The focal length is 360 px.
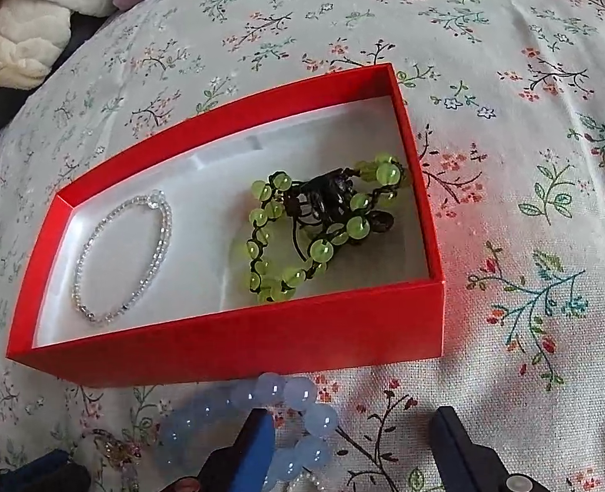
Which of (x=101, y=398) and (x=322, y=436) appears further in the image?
(x=101, y=398)

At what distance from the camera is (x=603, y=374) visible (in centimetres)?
8.7

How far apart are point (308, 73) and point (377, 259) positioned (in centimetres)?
16.9

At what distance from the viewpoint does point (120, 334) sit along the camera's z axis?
96mm

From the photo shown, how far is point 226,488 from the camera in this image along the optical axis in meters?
0.068

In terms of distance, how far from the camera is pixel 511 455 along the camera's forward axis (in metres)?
0.087

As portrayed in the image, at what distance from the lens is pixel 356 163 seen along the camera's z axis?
117 millimetres

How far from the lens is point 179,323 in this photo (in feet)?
0.292

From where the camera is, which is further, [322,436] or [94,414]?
[94,414]

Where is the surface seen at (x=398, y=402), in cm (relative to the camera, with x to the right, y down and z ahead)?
(3.2, 5.3, 11.1)

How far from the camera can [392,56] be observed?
198 millimetres

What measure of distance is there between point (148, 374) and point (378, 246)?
105mm

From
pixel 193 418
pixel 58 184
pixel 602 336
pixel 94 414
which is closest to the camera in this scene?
pixel 602 336

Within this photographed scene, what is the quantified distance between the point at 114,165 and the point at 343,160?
11.4cm

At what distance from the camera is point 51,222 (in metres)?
0.164

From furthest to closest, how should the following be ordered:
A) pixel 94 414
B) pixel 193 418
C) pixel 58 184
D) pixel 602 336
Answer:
pixel 58 184 → pixel 94 414 → pixel 193 418 → pixel 602 336

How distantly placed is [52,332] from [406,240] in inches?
6.37

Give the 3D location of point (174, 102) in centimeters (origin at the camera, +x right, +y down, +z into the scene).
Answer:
(-10.2, -11.6, 25.8)

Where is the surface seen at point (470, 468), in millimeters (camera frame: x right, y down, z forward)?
(39, 51, 66)

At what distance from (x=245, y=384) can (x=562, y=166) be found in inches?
6.60

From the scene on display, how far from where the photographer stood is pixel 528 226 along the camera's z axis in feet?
0.404

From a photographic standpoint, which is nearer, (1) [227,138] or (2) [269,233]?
(2) [269,233]

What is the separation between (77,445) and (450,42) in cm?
32.5
